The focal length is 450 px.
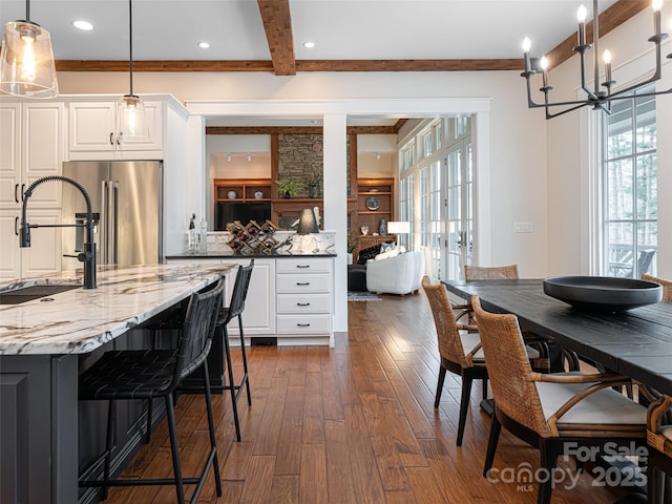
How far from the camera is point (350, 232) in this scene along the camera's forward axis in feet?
34.4

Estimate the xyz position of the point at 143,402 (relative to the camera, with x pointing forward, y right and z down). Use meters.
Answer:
(2.32, -1.00, 0.78)

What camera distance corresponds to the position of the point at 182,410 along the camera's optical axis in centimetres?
275

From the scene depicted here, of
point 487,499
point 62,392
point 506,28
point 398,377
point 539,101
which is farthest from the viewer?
point 539,101

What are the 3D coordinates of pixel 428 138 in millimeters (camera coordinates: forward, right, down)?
(7992, 1662, -2038)

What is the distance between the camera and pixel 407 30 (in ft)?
13.2

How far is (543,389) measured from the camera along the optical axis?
1741mm

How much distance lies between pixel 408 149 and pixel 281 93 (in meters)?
5.42

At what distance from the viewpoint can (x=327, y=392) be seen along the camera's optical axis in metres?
3.05

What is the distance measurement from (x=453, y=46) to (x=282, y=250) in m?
2.66

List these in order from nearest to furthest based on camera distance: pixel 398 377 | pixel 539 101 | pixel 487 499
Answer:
pixel 487 499 → pixel 398 377 → pixel 539 101

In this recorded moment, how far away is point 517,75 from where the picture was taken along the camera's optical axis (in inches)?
187

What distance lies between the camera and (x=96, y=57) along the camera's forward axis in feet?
14.8

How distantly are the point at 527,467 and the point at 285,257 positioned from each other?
2.78 m

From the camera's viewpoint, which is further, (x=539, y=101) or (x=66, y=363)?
(x=539, y=101)

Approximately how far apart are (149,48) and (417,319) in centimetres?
414

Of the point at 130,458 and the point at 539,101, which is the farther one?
the point at 539,101

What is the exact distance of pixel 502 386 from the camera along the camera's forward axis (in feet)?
5.50

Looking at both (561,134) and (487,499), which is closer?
(487,499)

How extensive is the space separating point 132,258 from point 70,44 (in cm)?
214

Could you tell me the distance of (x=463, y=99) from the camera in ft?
15.6

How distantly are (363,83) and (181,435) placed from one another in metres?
3.82

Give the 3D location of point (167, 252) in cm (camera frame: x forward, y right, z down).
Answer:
(415, -156, 0)
